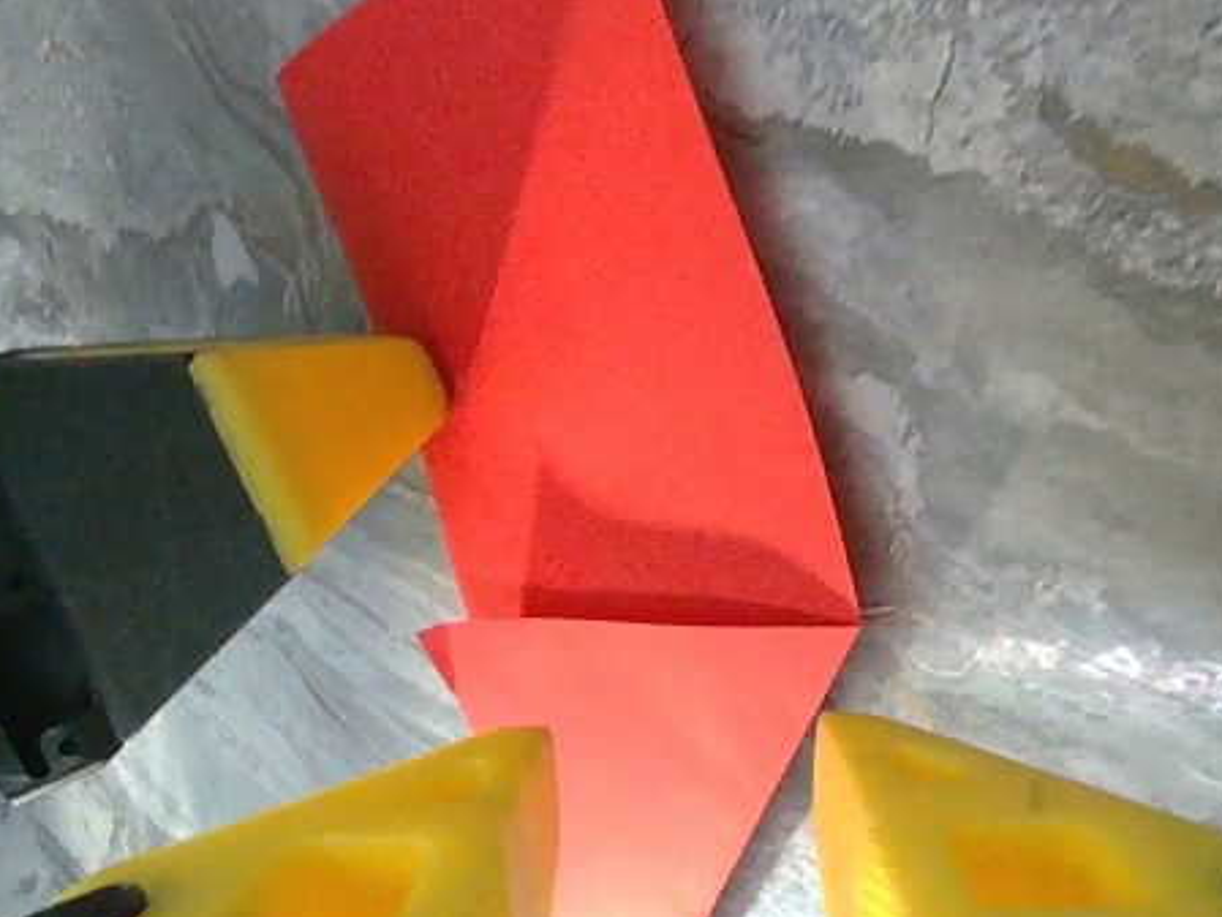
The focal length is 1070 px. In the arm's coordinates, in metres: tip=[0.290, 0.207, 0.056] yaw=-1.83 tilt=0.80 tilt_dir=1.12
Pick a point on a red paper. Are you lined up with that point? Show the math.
Red paper: at (676, 722)
Where the gripper would land if lowered vertically: (946, 597)
Offset right in the image ≈ -0.042 m
Offset up in the image ≈ -0.037 m
Image right, in the arm's axes = (cos(yaw), sin(yaw)) = (cos(-1.83), sin(-1.83)) = (-0.256, -0.967)
Image up, in the arm's axes = (-sin(yaw), cos(yaw)) = (0.967, -0.256)
Move = offset right × image right + offset up × image up = -0.042 × (-0.256, -0.967) + (-0.037) × (0.967, -0.256) = (-0.025, 0.050) m
Goal = tip + move = (0.290, 0.207) + (-0.025, 0.050) = (0.265, 0.257) m
Distance to move = √((-0.025)² + 0.050²) = 0.056 m
Lined up (within 0.02 m)? 0.056 ≥ 0.02, so no
